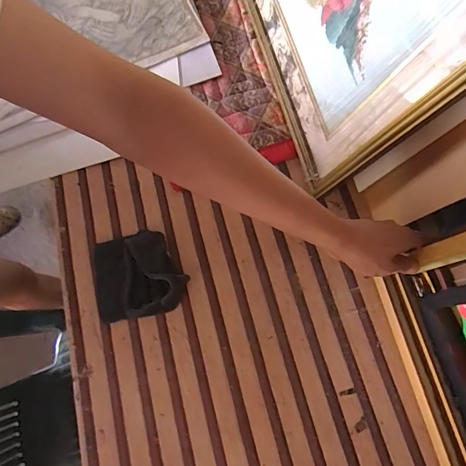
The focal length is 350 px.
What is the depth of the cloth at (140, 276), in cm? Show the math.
Edge pixels: (95, 295), (189, 277)
True size ≈ 14.0 cm
Apparent size = sqrt((189 - 95)^2 + (295 - 277)^2) = 96 px
Depth = focal length * true size / apparent size = 350 * 14.0 / 96 = 51.0 cm
